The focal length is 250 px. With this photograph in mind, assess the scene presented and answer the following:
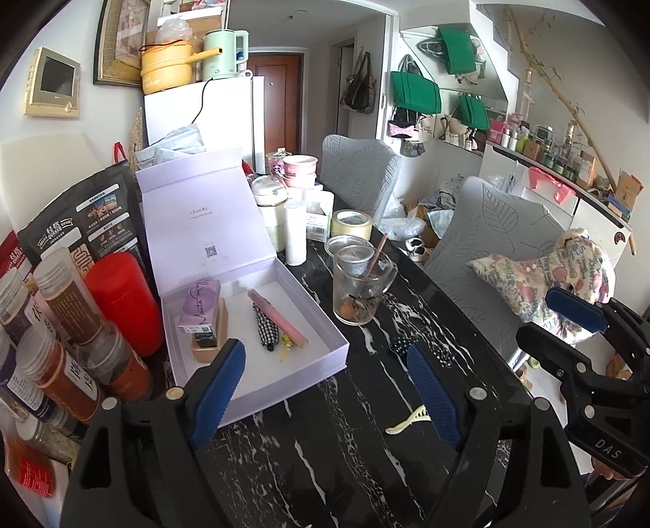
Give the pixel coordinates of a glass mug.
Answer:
(358,288)

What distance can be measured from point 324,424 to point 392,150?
29.95 inches

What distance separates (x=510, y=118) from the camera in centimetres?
116.6

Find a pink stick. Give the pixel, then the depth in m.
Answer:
(278, 321), 0.350 m

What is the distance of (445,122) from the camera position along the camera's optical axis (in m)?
1.88

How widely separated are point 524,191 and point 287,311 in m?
1.62

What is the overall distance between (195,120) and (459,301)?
1.12 m

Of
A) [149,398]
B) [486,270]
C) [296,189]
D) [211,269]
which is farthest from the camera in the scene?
[296,189]

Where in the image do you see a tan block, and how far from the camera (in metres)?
(222, 325), 0.351 metres

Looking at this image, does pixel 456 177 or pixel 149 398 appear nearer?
pixel 149 398

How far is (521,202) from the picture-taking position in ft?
1.56

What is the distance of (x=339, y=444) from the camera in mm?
253

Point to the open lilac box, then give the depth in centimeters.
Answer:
[252, 325], 38.9 centimeters

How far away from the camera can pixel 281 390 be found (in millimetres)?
281

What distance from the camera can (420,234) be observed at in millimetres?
1914

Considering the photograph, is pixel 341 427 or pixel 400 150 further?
pixel 400 150

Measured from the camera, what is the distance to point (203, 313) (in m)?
0.30

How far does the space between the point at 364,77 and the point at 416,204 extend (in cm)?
135.9

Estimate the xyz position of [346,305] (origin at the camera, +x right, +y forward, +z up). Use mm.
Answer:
(34, 372, -45)

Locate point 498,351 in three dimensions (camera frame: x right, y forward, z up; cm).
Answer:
(41.6, 46.7, -18.1)

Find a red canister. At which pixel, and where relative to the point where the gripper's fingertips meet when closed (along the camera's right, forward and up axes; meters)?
[126,301], offset (-0.264, 0.126, 0.000)

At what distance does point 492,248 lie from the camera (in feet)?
1.72
